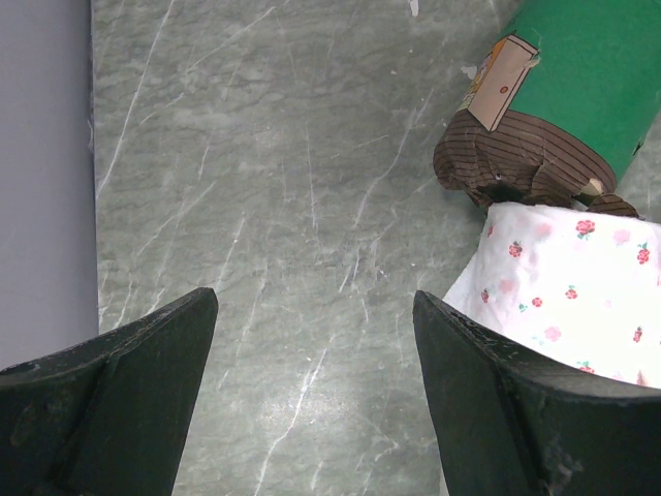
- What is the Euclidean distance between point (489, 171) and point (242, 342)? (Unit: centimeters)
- ~23.7 centimeters.
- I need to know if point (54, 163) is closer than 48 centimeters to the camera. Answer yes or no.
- Yes.
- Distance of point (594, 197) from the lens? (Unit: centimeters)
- ~24.7 centimeters.
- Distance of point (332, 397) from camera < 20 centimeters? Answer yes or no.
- No.
